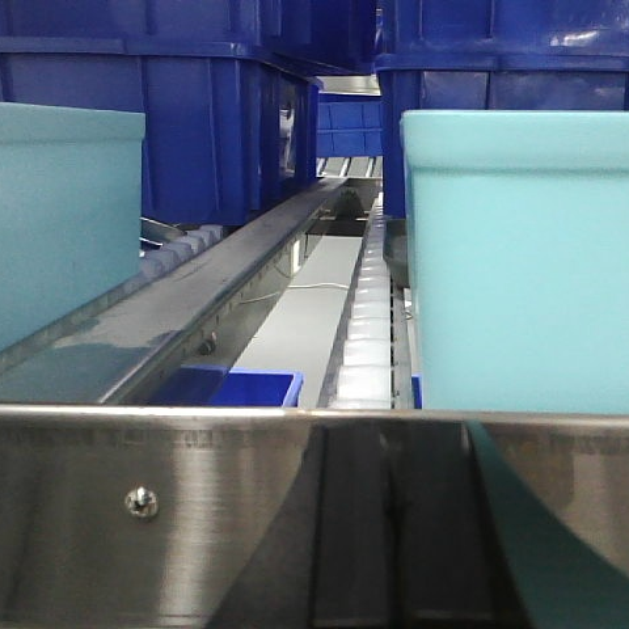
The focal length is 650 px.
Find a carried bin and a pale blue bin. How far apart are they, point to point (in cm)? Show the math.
Carried bin: pixel (228, 150), depth ≈ 61.6 cm
Pale blue bin: pixel (54, 169), depth ≈ 34.7 cm
Offset across the image ≈ 7.5 cm
Depth offset = 61.6 - 34.7 = 26.9 cm
Distance = sqrt(offset across the image^2 + depth offset^2) = sqrt(7.5^2 + 26.9^2) = 27.9 cm
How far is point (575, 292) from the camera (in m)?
0.24
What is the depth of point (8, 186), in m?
0.31
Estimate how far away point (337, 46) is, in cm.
79.7
